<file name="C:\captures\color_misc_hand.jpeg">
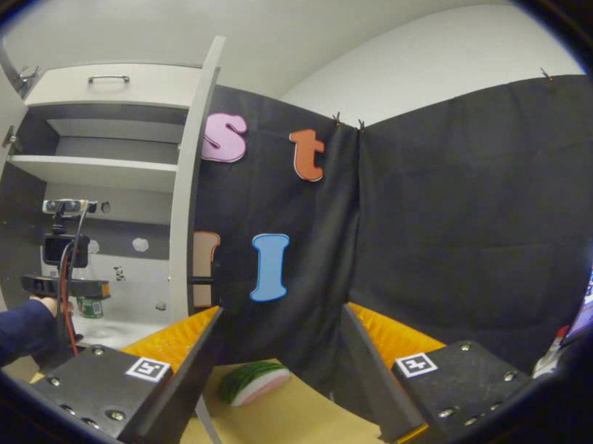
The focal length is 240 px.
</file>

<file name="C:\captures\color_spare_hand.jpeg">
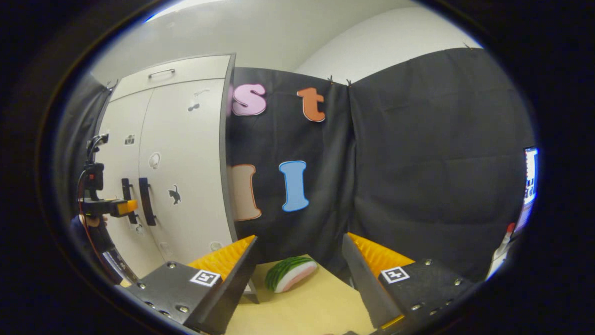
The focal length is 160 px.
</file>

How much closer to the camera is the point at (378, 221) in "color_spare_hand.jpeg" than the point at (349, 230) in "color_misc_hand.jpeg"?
26.6 centimetres
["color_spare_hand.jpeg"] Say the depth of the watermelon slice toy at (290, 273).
about 57.3 centimetres
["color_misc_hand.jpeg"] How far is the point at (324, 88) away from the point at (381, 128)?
about 101.0 centimetres
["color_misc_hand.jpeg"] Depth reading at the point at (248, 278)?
about 83.9 centimetres
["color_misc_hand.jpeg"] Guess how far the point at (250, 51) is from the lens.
about 159.4 centimetres
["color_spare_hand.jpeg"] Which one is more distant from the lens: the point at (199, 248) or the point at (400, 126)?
the point at (400, 126)
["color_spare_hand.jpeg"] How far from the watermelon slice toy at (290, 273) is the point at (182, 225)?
about 51.9 centimetres
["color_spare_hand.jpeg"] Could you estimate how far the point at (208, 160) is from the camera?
about 38.4 centimetres
